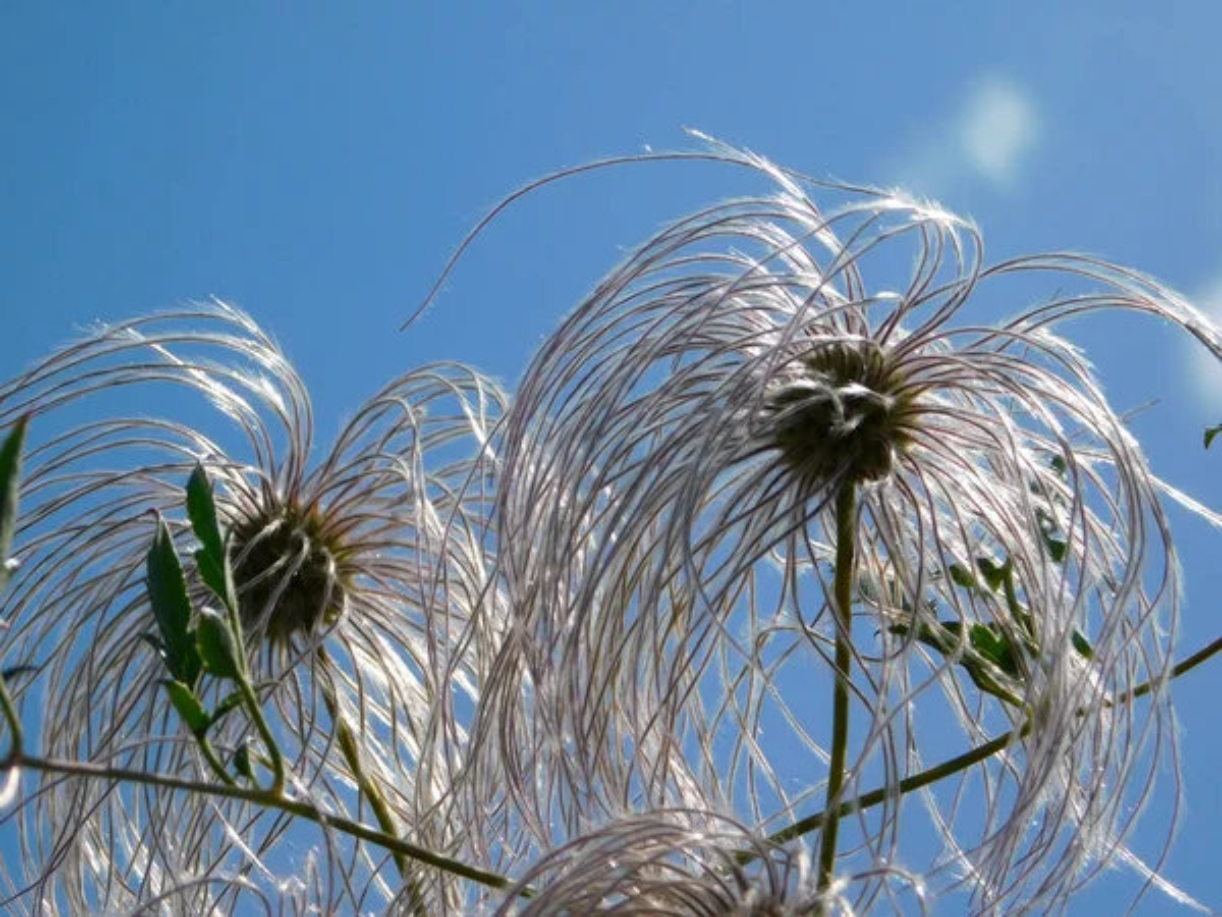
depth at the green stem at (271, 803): 256 mm
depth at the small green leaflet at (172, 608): 257 mm
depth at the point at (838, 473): 380 mm
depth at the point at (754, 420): 379 mm
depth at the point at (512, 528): 384 mm
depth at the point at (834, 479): 379 mm
